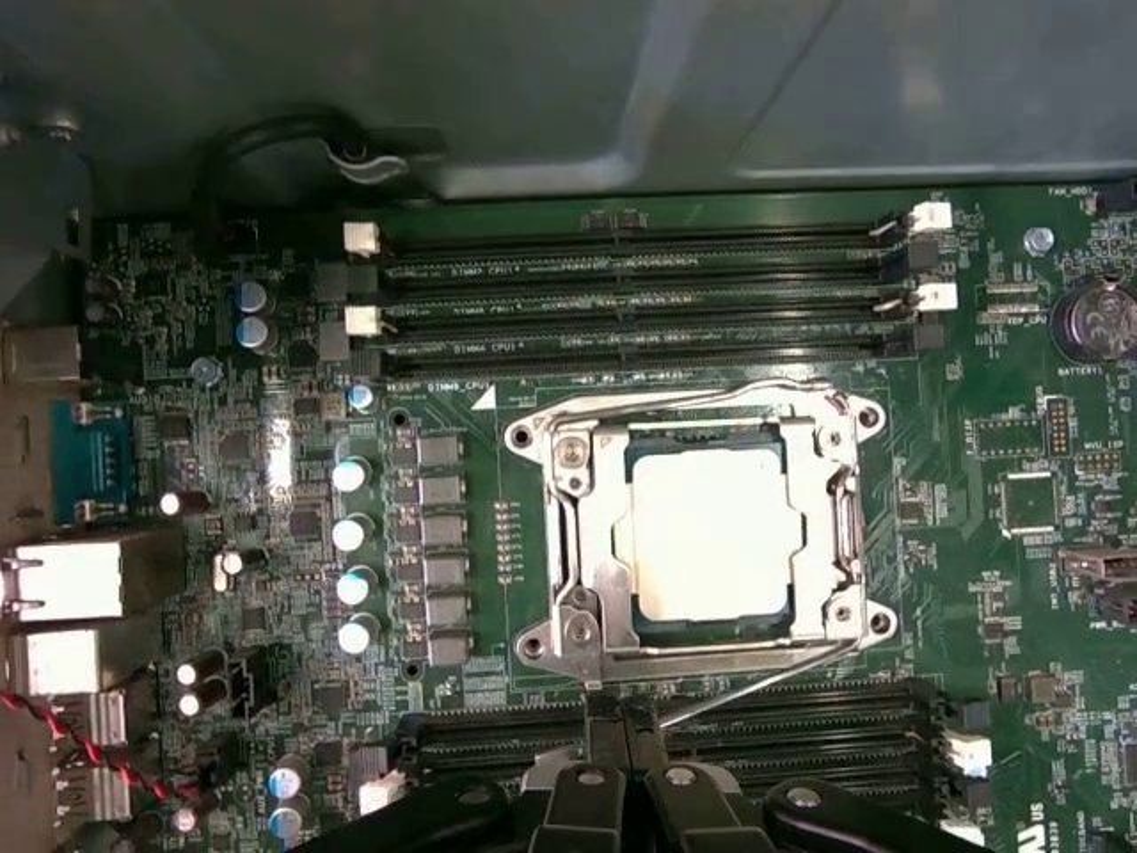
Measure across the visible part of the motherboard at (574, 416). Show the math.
Physical span: about 14.3 cm
Opposite edges: (574, 199), (574, 743)
Apparent span = 743 - 199 = 544 px
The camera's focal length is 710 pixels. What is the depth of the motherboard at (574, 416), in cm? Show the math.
Distance from the camera = focal length * physical span / apparent span = 710 * 14.3 / 544 = 18.7 cm
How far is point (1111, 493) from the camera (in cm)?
19.5
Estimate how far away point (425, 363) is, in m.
0.182
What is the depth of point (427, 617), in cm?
17.9
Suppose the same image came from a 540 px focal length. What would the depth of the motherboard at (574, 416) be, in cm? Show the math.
Distance from the camera = focal length * physical span / apparent span = 540 * 14.3 / 544 = 14.2 cm
